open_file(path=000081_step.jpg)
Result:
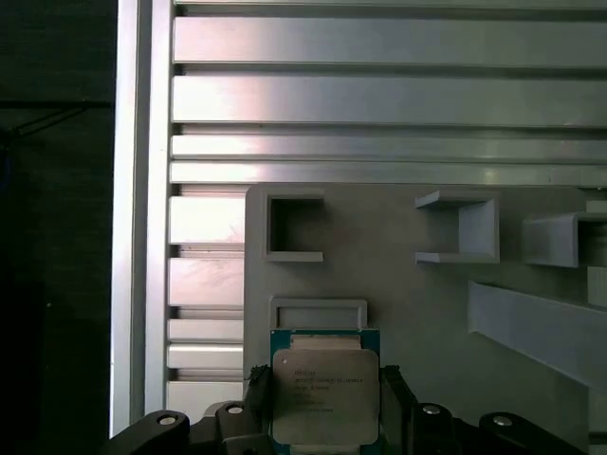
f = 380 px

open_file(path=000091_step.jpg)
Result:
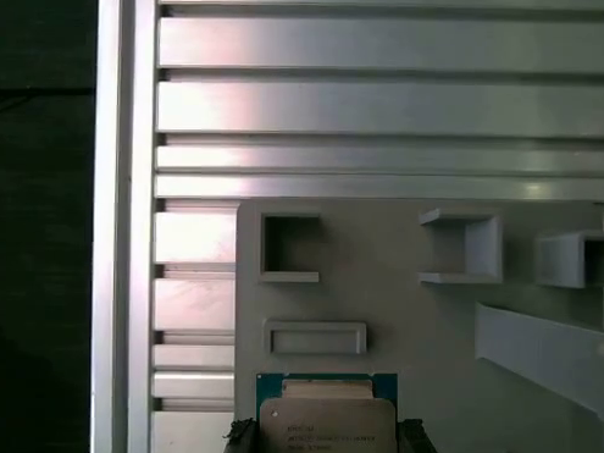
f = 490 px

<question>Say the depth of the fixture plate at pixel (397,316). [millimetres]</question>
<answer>The range from the camera to the fixture plate at pixel (397,316) is 282 mm.</answer>
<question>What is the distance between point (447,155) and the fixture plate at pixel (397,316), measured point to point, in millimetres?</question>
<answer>The actual distance between point (447,155) and the fixture plate at pixel (397,316) is close to 102 mm.</answer>
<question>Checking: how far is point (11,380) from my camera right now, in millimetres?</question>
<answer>Measured from the camera, point (11,380) is 1089 mm away.</answer>
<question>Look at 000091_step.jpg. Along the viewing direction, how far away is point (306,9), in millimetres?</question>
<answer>Seen from the camera, point (306,9) lies at a depth of 303 mm.</answer>
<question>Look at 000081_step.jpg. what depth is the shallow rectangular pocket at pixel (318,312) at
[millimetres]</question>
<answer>The shallow rectangular pocket at pixel (318,312) lies at roughly 227 mm from the camera.</answer>
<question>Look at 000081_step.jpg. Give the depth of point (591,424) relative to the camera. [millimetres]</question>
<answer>Judging by eye, point (591,424) is 240 mm from the camera.</answer>
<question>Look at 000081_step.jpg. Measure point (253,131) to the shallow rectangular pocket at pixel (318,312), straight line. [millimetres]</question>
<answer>Taking depth into account, point (253,131) and the shallow rectangular pocket at pixel (318,312) are 123 mm apart.</answer>
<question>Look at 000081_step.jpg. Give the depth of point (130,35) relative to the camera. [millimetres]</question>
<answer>Point (130,35) has a depth from the camera of 245 mm.</answer>
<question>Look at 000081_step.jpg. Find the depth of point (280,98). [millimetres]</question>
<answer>Seen from the camera, point (280,98) lies at a depth of 246 mm.</answer>
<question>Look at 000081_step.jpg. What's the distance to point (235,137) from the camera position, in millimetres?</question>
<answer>From where the picture was taken, point (235,137) is about 246 mm away.</answer>
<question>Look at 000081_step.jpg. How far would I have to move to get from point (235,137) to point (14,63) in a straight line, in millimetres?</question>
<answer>The actual distance between point (235,137) and point (14,63) is close to 1258 mm.</answer>
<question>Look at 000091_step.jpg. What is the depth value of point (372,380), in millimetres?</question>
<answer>The z-distance from the camera to point (372,380) is 166 mm.</answer>
